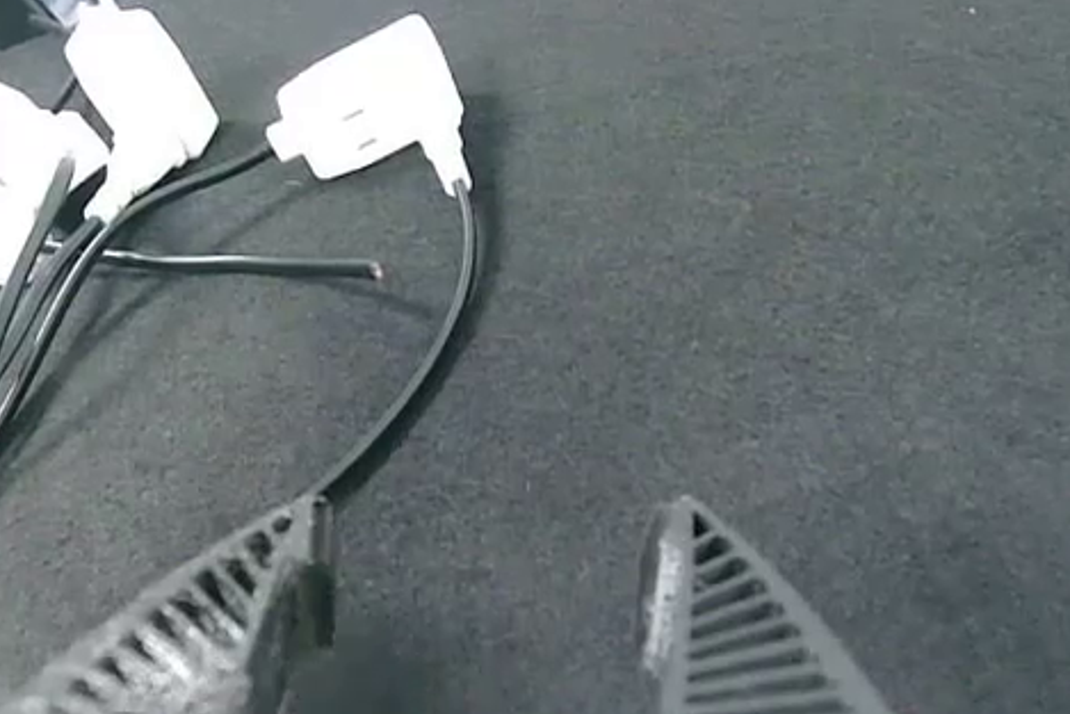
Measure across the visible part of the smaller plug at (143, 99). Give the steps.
True span ≈ 5.2 cm
Endpoints: (132, 8), (154, 182)
Span in the image = √((154 − 132)² + (182 − 8)²) = 175 px
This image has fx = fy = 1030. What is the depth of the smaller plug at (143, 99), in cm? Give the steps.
Depth = focal length × true span / span in the image = 1030 × 5.2 / 175 = 30.6 cm
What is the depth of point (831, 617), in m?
0.19
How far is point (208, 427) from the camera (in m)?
0.27
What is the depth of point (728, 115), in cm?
26.3
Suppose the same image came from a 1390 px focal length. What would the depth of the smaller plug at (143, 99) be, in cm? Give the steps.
Depth = focal length × true span / span in the image = 1390 × 5.2 / 175 = 41.3 cm
